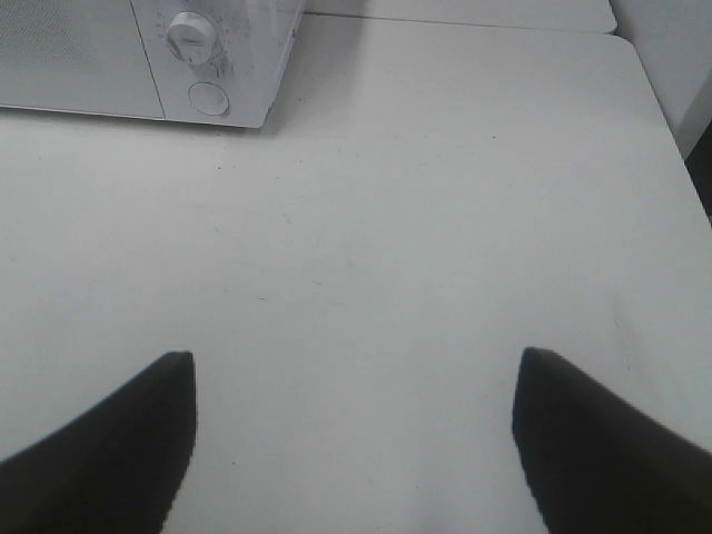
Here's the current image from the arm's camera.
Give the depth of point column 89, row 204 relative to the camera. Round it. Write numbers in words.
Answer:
forty-eight centimetres
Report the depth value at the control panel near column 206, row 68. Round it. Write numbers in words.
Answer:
forty-eight centimetres
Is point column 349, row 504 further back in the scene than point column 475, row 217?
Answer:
no
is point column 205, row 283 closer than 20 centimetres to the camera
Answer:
no
